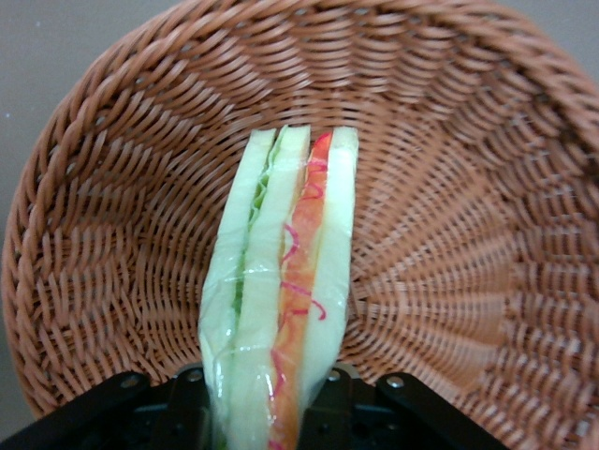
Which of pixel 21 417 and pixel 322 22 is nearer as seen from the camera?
pixel 322 22

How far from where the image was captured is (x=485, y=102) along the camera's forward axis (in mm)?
163

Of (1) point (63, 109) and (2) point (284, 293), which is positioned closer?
(2) point (284, 293)

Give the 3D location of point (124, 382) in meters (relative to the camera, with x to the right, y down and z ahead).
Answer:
(-0.055, 0.047, 0.111)

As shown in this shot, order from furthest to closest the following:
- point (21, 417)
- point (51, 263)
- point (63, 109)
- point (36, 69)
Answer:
point (21, 417)
point (36, 69)
point (51, 263)
point (63, 109)

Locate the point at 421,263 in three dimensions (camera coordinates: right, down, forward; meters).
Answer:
(0.065, 0.019, 0.199)

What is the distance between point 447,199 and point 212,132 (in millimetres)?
127

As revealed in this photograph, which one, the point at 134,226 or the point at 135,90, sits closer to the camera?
the point at 135,90

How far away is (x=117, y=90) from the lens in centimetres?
14.6

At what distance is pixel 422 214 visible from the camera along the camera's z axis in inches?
7.57

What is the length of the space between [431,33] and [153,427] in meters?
0.166

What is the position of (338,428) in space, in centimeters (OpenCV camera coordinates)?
(0.9, 4.7, 8.6)

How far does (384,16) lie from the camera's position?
144 mm

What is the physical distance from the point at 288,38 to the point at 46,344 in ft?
0.583

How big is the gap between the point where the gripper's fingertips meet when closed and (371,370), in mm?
76

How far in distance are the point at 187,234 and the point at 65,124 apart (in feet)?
0.246

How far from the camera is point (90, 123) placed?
0.149m

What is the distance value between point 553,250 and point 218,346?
17.1 cm

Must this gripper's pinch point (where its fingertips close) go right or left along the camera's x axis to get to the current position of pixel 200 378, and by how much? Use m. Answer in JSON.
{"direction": "left", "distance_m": 0.020}

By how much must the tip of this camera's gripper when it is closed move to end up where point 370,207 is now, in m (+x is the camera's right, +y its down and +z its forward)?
(0.048, -0.064, 0.029)

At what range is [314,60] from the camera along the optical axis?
0.167m

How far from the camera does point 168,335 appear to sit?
0.678 ft

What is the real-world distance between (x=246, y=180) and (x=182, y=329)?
10.3cm

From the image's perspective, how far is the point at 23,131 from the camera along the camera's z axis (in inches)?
7.70

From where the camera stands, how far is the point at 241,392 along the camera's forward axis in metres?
0.108

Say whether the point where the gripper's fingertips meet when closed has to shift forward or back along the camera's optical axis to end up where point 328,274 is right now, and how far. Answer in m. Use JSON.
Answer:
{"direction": "back", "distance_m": 0.035}

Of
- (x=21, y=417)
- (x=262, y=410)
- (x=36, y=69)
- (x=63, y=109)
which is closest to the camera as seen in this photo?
(x=262, y=410)
